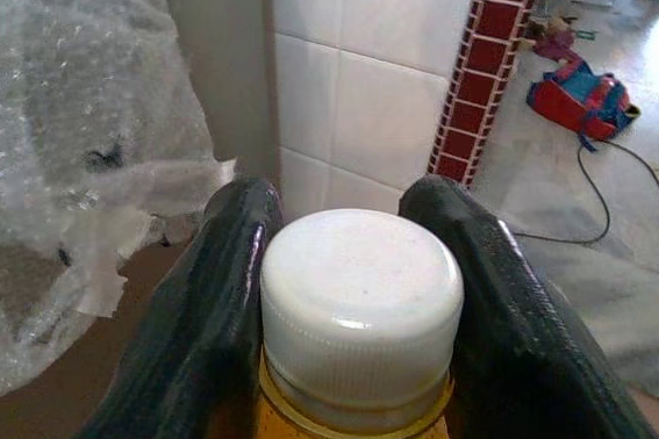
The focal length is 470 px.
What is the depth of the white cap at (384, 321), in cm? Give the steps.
Actual span ≈ 2.6 cm
Edge pixels: (263, 321), (458, 321)
Apparent span = 458 - 263 = 195 px
Distance = focal length · actual span / apparent span = 470 · 2.6 / 195 = 6.3 cm
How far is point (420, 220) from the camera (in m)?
0.084
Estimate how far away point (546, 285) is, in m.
0.063
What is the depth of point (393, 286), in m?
0.063
